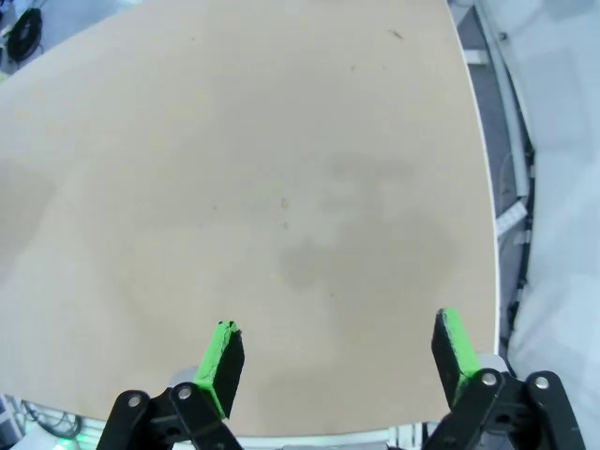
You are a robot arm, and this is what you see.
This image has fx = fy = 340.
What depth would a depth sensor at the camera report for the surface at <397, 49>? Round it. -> About 33cm.
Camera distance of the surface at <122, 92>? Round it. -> Around 36cm.
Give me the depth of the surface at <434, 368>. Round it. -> Somewhere near 37cm.
